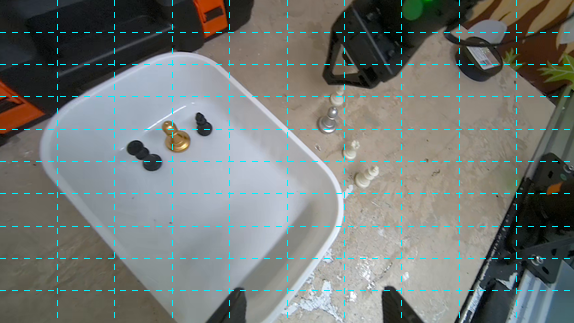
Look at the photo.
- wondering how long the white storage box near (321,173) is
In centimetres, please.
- In the real world, the longest dimension of the white storage box near (321,173) is about 24.5cm.
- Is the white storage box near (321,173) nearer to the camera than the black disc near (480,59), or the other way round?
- The nearer to the camera, of the black disc near (480,59) and the white storage box near (321,173), is the white storage box.
